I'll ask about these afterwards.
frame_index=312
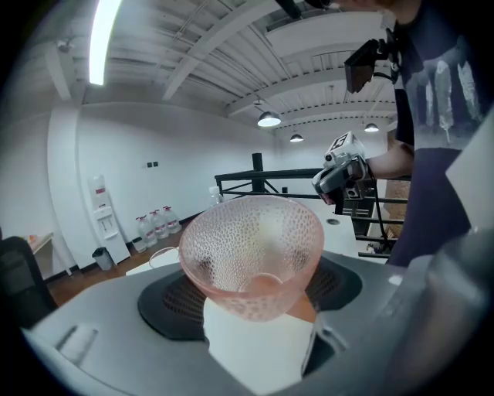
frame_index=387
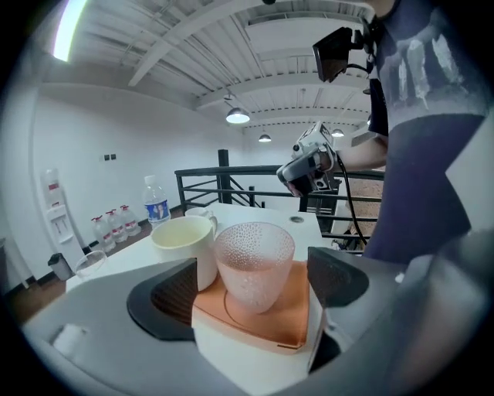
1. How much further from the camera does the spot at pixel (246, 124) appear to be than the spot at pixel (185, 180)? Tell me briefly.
Something like 2.39 m.
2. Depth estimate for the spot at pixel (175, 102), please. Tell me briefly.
About 2.04 m.
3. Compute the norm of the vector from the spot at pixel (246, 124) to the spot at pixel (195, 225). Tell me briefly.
I get 5.92 m.
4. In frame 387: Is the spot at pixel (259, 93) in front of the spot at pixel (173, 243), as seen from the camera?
no
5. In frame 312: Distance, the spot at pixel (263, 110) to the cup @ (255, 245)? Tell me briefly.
roughly 4.41 m
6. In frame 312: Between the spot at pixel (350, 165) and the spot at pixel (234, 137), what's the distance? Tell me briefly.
It comes to 3.65 m.
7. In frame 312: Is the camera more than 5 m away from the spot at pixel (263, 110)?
no
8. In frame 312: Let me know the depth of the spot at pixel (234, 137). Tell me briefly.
It's roughly 3.35 m from the lens.
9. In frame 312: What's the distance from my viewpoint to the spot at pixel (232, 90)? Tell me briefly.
The camera is 2.27 m from the spot at pixel (232, 90).
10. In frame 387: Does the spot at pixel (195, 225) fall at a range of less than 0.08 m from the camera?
no
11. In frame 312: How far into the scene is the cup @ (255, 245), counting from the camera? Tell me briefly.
The cup @ (255, 245) sits about 0.10 m away.
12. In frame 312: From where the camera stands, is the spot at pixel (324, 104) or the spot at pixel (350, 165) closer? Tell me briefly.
The spot at pixel (350, 165), I think.
